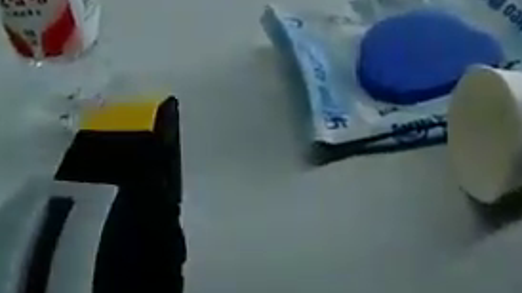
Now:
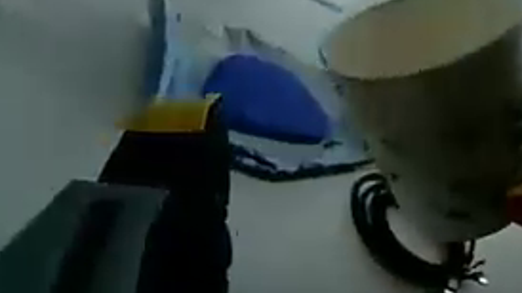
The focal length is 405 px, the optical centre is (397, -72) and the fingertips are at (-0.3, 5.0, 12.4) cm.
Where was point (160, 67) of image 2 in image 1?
[304, 84]
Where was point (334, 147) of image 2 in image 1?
[514, 67]
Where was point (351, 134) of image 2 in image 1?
out of view
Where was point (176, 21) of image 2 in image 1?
[298, 28]
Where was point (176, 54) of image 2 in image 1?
[314, 60]
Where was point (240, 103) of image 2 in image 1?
[401, 73]
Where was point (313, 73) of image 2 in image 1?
out of view
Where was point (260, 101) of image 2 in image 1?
[417, 60]
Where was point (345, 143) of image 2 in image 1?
out of view
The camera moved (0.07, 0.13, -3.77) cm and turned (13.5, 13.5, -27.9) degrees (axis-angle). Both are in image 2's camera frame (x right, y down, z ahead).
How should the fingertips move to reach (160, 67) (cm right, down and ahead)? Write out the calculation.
Match in image 1: (304, 84)
Lens distortion: too large to triangulate
Depth ≈ 21.1 cm
Right of the camera ≈ -14.8 cm
Down from the camera ≈ 8.7 cm
Offset = (right, down, depth) - fingertips = (-14.8, 8.7, 21.1) - (-0.3, 5.0, 12.4) = (-14.5, 3.7, 8.7) cm
Between the fingers? no
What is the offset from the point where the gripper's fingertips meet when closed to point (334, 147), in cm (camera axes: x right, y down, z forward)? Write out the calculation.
Match in image 1: (514, 67)
Lens distortion: too large to triangulate
Depth ≈ 28.4 cm
Right of the camera ≈ -5.0 cm
Down from the camera ≈ 17.3 cm
Offset = (right, down, depth) - fingertips = (-5.0, 17.3, 28.4) - (-0.3, 5.0, 12.4) = (-4.7, 12.3, 16.0) cm
Between the fingers? no
